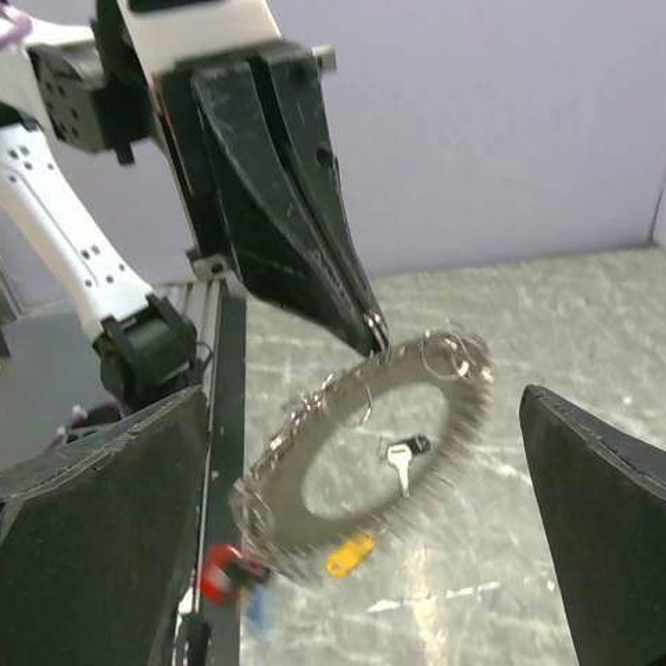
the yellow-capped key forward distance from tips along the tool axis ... 6.2cm.
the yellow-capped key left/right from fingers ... Left 3.4cm.
